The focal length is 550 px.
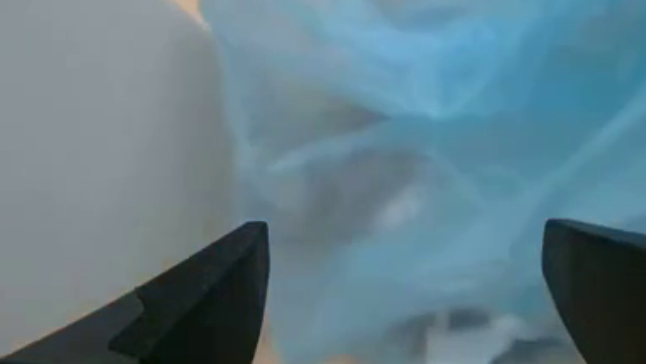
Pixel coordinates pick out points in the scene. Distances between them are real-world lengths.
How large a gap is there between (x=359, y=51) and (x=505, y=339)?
152 mm

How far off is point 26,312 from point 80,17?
12.0cm

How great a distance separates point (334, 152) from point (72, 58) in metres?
0.116

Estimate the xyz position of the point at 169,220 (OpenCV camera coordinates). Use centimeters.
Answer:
(-7.9, 1.9, 28.9)

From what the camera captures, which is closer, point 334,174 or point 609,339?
point 609,339

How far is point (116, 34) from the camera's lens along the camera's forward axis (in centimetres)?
24.8

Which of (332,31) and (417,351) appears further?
(417,351)

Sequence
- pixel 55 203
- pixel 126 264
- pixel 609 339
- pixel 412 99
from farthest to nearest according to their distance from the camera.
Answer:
1. pixel 126 264
2. pixel 55 203
3. pixel 412 99
4. pixel 609 339

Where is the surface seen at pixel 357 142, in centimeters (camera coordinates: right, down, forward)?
(1.4, -1.6, 21.1)

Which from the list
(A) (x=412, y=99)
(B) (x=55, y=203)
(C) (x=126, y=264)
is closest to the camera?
(A) (x=412, y=99)

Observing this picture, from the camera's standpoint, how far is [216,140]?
31.4 centimetres

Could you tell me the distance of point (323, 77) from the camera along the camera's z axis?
212mm

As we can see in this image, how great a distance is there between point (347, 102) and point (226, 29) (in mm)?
69

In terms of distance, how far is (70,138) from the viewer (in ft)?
0.762

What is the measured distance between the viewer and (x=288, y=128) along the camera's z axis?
0.228m

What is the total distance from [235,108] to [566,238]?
17.3cm

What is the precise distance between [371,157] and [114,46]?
0.129 meters

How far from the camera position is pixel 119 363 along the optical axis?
62 millimetres

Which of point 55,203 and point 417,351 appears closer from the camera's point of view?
point 55,203

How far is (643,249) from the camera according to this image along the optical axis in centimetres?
7.6

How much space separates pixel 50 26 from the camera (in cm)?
21.7

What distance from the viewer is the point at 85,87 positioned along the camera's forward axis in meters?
0.236

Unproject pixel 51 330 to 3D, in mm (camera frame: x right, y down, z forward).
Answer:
(-111, 61, 236)
